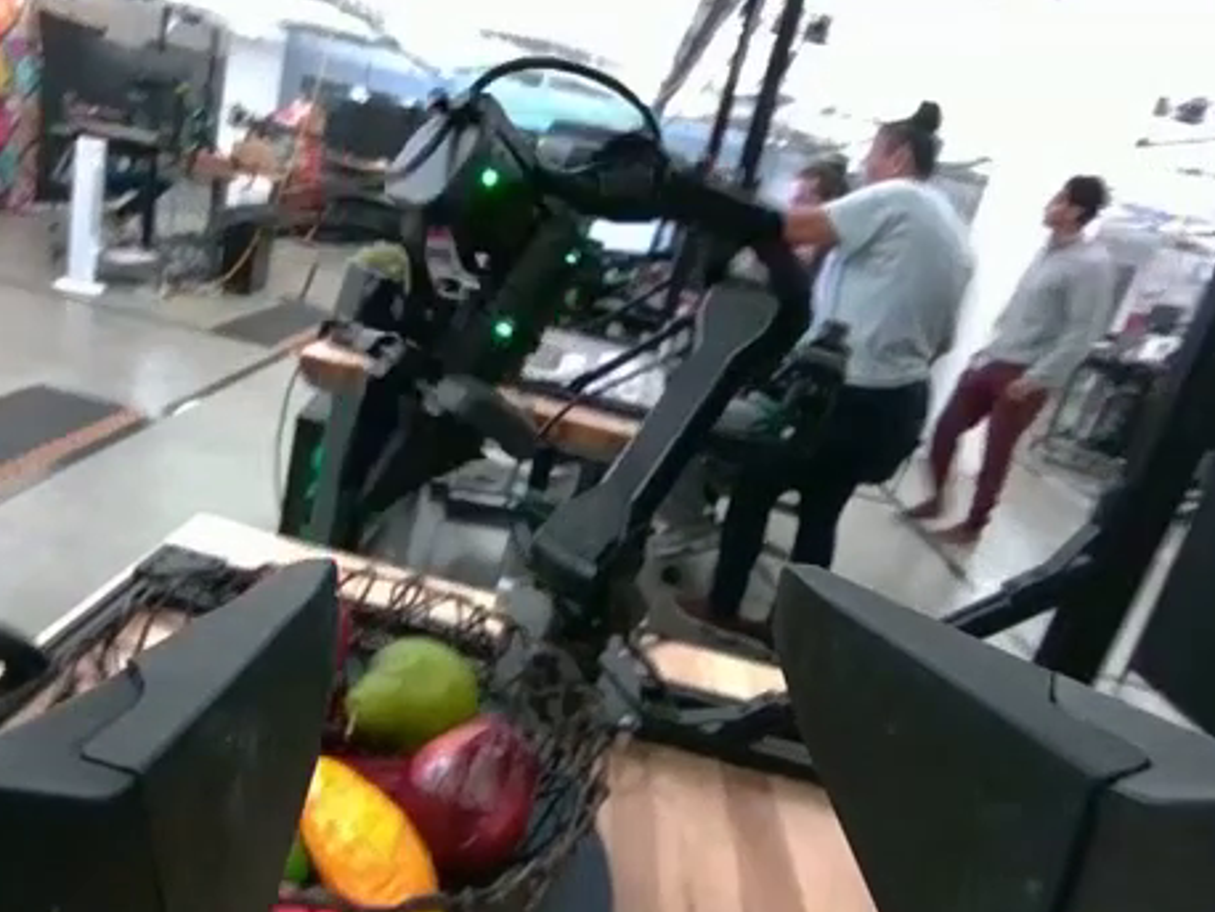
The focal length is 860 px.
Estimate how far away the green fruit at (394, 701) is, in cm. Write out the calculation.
Real size ≈ 8.1 cm
Edges: (353, 724), (467, 661)
Size in pixels = sqrt((467 - 353)^2 + (724 - 661)^2) = 130 px
Distance from the camera = focal length * real size / size in pixels = 860 * 8.1 / 130 = 53.6 cm
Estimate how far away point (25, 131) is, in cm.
545.1
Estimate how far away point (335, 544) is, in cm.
207.4
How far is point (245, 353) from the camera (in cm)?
458.5
